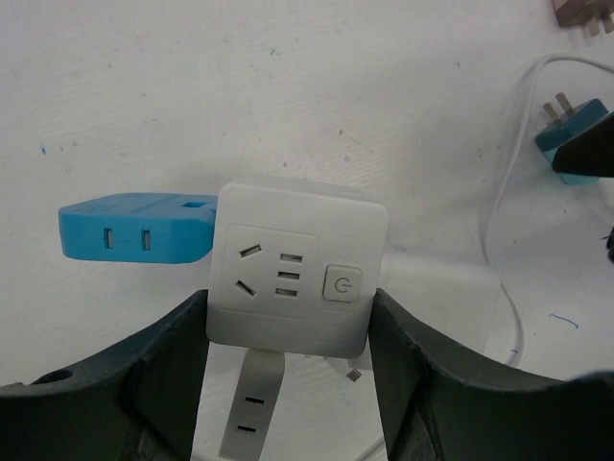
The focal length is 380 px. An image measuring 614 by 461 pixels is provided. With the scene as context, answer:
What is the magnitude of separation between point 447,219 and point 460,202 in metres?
0.016

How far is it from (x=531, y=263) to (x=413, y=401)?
0.224 meters

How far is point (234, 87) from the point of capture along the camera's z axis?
24.6cm

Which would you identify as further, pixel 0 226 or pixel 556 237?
pixel 556 237

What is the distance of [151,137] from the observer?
237 millimetres

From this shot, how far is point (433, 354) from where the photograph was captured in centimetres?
8.2

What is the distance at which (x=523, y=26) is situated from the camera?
276 mm

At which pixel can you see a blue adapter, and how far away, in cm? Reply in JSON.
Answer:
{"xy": [135, 230], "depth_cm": 12.4}

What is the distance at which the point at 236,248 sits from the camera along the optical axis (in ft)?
0.408

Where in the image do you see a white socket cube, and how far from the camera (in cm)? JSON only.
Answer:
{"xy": [298, 260], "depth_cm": 12.6}

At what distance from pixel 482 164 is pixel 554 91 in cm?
8.3

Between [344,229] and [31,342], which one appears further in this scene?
[31,342]

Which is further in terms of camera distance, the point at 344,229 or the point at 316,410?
the point at 316,410

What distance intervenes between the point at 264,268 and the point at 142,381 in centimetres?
5.2

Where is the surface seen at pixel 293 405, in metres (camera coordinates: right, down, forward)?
(-0.013, 0.109, 0.237)

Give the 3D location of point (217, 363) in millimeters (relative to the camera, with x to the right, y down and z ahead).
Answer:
(-60, 81, 233)

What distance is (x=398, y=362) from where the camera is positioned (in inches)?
3.81

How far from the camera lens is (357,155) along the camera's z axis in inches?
9.96

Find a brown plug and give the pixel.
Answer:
(580,12)

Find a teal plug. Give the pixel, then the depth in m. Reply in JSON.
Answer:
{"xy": [564, 129], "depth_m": 0.247}

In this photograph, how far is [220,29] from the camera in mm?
247
